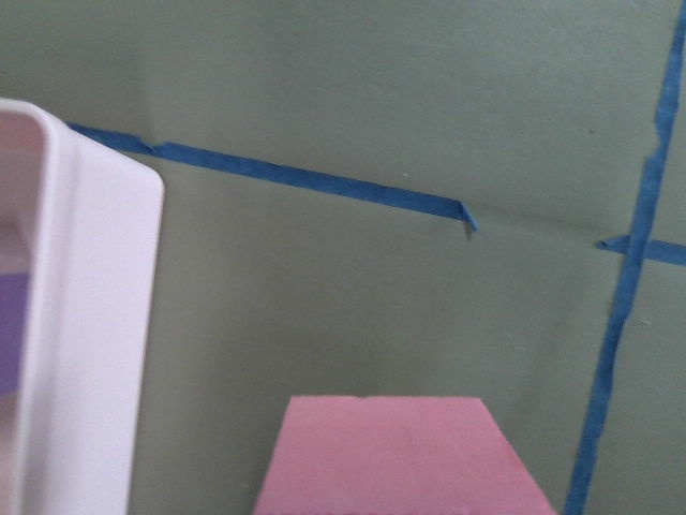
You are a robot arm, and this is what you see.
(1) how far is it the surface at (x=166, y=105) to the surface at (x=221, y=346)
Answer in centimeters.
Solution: roughly 13.6 centimeters
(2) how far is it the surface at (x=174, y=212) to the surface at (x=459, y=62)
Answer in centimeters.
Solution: roughly 17.2 centimeters
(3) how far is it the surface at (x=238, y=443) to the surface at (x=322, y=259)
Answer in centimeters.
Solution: roughly 11.3 centimeters
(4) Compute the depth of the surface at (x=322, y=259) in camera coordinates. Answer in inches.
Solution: roughly 10.5 inches
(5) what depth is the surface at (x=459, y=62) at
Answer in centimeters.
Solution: roughly 25.5 centimeters
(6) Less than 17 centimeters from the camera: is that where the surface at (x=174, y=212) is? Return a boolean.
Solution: false
